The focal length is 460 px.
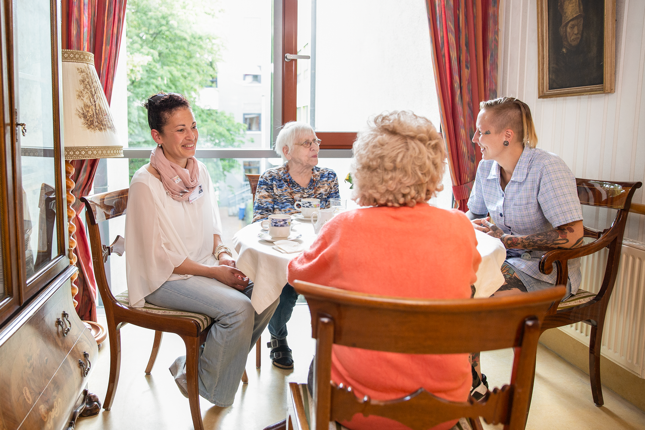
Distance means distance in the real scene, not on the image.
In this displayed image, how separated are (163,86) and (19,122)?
1841mm

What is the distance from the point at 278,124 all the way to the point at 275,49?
1.68ft

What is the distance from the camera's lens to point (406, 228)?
1.02 meters

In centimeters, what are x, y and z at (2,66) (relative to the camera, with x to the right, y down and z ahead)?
(-89, -41, 128)

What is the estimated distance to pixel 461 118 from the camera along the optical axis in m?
3.13

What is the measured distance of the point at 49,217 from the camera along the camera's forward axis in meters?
1.72

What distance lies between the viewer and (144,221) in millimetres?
1863

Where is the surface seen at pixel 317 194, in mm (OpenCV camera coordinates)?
(-28, -114, 2625)

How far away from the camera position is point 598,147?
2340 mm

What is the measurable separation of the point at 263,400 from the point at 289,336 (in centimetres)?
68

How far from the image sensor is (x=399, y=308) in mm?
808

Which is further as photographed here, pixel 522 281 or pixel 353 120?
pixel 353 120

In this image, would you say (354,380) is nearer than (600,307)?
Yes

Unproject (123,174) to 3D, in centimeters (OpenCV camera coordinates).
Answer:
(-138, -28, 319)

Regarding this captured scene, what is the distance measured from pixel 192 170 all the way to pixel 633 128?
2.04m

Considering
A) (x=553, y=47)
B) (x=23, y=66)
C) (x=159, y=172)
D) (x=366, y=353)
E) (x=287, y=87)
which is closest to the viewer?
(x=366, y=353)

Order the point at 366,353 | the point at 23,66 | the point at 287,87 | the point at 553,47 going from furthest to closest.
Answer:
the point at 287,87
the point at 553,47
the point at 23,66
the point at 366,353

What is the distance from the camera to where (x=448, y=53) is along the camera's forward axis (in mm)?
3084

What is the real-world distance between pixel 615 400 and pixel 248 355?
1.86 m

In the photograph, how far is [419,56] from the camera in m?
3.34

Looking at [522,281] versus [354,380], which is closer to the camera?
[354,380]

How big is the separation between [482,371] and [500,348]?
174 cm

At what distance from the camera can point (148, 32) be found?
10.1 feet
